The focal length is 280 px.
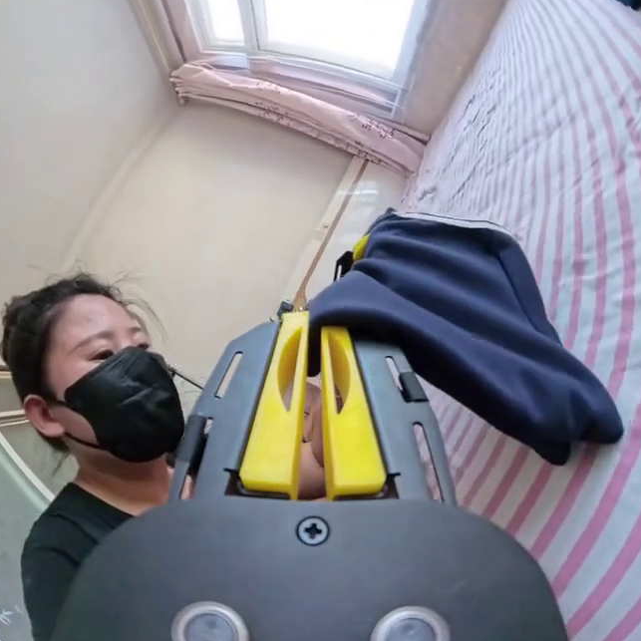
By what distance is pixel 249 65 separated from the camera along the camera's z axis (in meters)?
1.960

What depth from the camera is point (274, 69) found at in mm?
1949

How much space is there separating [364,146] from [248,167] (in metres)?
1.128

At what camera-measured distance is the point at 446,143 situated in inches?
53.44

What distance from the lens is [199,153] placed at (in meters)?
2.442

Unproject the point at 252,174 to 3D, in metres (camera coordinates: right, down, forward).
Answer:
(-0.650, -1.402, 2.432)

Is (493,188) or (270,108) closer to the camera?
(493,188)

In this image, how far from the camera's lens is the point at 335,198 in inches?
94.35

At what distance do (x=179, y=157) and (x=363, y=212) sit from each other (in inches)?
79.62

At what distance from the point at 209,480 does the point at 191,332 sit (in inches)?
95.30

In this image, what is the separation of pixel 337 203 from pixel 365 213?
0.269 m

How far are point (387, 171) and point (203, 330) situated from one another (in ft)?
7.261

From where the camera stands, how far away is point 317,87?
2005mm

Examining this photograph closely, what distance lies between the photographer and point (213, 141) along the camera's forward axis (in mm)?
2464

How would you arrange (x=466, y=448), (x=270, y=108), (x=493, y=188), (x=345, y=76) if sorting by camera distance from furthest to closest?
(x=270, y=108) > (x=345, y=76) > (x=493, y=188) > (x=466, y=448)

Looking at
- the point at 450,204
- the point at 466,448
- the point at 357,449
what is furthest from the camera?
the point at 450,204

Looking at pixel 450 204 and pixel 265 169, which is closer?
pixel 450 204

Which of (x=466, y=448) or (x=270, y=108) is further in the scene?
(x=270, y=108)

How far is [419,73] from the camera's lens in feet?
4.870

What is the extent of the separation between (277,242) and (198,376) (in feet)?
4.329

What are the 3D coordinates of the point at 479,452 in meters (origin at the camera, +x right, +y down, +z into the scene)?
(0.169, 0.140, 0.252)

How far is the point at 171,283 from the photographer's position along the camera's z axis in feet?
7.445

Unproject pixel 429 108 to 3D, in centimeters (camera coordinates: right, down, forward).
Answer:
(88.3, -168.9, 175.7)
